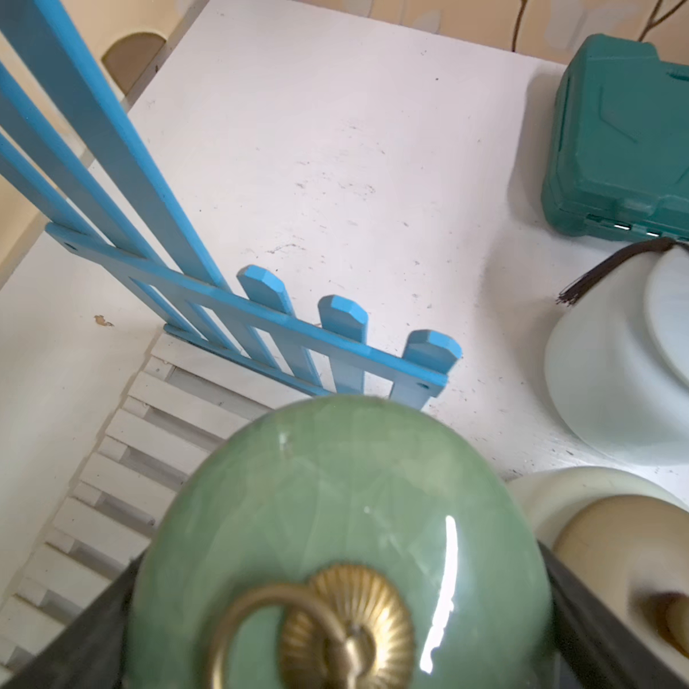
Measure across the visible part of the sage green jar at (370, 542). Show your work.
Physical span ≈ 7.0 cm
Edges: (153, 542), (535, 542)
Span in pixels = 535 - 153 = 382 px
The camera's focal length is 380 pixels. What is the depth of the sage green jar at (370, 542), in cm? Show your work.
Distance = focal length × physical span / span in pixels = 380 × 7.0 / 382 = 7.0 cm
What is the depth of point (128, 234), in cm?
17.5
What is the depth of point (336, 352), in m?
0.18
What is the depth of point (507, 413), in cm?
30.2
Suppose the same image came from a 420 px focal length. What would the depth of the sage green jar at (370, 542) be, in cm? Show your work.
Distance = focal length × physical span / span in pixels = 420 × 7.0 / 382 = 7.7 cm
